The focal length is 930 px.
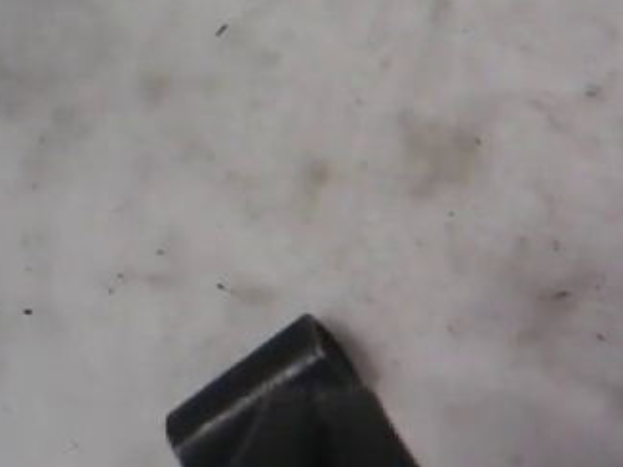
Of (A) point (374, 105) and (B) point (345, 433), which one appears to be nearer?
(B) point (345, 433)

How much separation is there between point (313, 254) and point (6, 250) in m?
0.068

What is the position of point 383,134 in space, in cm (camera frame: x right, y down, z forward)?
(1.5, -2.0, 18.7)

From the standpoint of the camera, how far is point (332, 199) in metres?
0.188

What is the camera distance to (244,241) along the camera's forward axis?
0.191 meters

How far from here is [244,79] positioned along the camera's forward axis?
195 mm

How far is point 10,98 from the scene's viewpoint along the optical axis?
208 mm

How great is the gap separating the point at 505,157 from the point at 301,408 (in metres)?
0.089

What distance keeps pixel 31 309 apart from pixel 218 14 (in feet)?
0.244

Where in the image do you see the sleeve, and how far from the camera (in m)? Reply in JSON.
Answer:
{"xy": [231, 418], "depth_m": 0.172}

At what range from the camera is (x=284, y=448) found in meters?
0.099

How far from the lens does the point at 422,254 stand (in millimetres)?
182

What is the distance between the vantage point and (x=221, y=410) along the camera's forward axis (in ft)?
0.568

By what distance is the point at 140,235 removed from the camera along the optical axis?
19.6 cm

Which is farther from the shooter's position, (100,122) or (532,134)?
(100,122)

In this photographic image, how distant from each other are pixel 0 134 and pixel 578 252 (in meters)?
0.125

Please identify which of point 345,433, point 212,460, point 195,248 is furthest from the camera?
point 195,248

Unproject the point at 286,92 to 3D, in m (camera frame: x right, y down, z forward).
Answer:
(-0.005, -0.029, 0.193)
